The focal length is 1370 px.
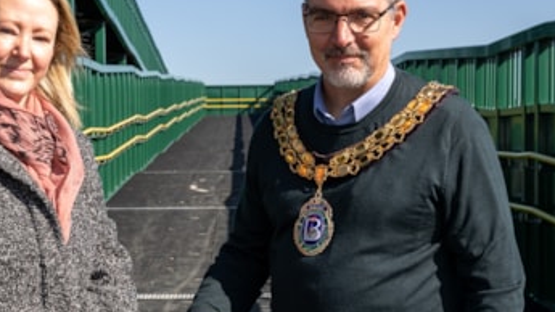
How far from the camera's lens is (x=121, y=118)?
19.0m

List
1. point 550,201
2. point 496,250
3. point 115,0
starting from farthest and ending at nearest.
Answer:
point 115,0, point 550,201, point 496,250

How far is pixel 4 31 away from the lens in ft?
9.33

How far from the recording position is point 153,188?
19053 millimetres

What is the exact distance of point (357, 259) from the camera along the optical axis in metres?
2.83

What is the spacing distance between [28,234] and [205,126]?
42839mm

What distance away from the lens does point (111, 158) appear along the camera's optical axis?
56.9ft

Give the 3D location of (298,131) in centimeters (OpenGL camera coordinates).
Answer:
(5, 5, -302)

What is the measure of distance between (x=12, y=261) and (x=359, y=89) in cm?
81

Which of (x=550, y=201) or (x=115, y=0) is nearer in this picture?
(x=550, y=201)

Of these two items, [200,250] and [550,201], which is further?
[200,250]

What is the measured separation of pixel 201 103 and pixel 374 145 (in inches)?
2035

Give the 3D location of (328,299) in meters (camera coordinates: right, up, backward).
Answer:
(0.11, -0.30, -2.85)

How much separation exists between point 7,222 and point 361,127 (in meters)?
0.76

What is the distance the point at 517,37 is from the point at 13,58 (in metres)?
7.96

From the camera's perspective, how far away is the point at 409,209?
280cm

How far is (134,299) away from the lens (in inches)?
123

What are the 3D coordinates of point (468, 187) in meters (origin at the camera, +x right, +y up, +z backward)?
(0.38, -0.06, -2.78)

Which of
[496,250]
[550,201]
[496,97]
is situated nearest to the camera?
[496,250]

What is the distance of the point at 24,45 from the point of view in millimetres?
2850

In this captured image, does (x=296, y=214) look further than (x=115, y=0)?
No

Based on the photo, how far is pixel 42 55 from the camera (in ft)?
9.48

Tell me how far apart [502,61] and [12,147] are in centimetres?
898
